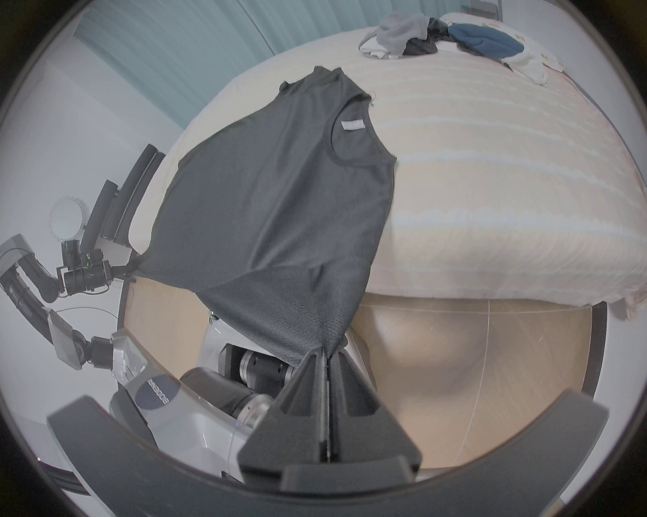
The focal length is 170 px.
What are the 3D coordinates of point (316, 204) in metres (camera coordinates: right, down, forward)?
(-0.008, -0.059, 0.186)

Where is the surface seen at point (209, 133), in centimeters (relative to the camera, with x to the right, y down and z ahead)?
(-38.7, -42.5, 44.9)

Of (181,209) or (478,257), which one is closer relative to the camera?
(478,257)

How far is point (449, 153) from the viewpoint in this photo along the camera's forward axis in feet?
0.507

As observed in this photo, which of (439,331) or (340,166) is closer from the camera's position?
(340,166)

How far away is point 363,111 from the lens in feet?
0.709

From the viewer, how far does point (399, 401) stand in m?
0.433

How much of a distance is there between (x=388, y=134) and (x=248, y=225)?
0.219m

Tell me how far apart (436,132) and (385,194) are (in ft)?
0.401

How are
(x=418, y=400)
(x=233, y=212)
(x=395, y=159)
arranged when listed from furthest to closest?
(x=418, y=400)
(x=233, y=212)
(x=395, y=159)

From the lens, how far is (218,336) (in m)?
0.404

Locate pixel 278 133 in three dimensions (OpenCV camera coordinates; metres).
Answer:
(-0.081, -0.227, 0.269)

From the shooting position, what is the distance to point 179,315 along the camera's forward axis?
34.89 inches

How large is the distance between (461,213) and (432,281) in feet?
0.376

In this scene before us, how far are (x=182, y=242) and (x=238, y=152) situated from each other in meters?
0.203

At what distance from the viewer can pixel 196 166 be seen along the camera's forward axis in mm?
359

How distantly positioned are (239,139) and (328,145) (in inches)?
9.98

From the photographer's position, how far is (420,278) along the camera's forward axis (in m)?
0.223

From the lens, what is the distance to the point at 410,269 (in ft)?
0.673

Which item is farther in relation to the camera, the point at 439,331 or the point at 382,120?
the point at 439,331

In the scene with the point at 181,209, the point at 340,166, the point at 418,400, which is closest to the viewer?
the point at 340,166

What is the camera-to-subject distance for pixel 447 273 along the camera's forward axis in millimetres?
194

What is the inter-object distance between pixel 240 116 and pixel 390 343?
821 mm
